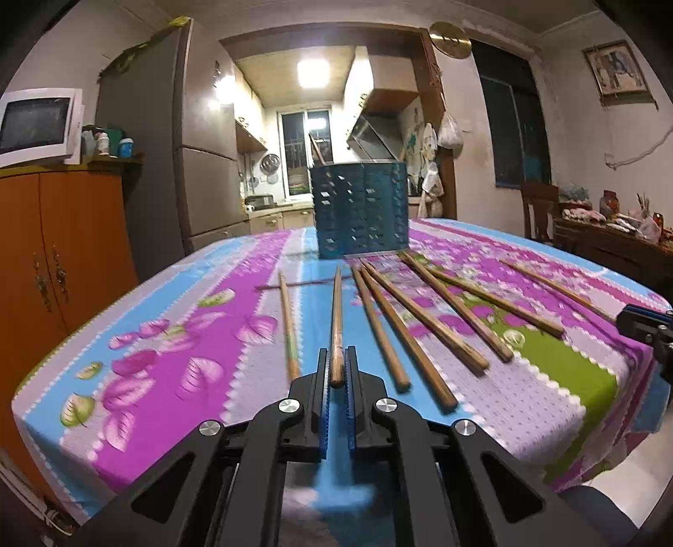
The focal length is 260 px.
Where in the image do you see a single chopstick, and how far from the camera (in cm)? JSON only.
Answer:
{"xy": [288, 324], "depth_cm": 19.7}

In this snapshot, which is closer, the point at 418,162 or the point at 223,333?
the point at 223,333

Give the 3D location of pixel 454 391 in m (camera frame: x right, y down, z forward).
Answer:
(0.060, 0.053, 0.114)

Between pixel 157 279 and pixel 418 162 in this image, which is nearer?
pixel 157 279

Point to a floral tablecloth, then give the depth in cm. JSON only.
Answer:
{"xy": [177, 337], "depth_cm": 19.0}

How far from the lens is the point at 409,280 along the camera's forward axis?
0.273 meters

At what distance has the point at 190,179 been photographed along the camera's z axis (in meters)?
0.809

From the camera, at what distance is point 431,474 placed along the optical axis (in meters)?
0.046

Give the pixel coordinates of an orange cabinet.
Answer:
[55,253]

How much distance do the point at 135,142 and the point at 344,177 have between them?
3.365ft

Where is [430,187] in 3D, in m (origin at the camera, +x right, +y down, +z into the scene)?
(0.632, -0.662, 1.552)

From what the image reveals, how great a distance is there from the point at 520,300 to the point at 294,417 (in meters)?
0.222

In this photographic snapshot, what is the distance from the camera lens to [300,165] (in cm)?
347.7

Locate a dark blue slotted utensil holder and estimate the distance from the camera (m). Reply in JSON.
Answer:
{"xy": [360, 209], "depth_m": 0.361}

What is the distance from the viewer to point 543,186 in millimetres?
1419

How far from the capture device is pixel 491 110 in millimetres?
1335

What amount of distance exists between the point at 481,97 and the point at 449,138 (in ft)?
1.821

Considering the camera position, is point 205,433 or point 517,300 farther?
point 517,300

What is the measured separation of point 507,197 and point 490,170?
254mm

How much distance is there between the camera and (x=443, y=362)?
13.7 cm

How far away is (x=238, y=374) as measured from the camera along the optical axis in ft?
0.473
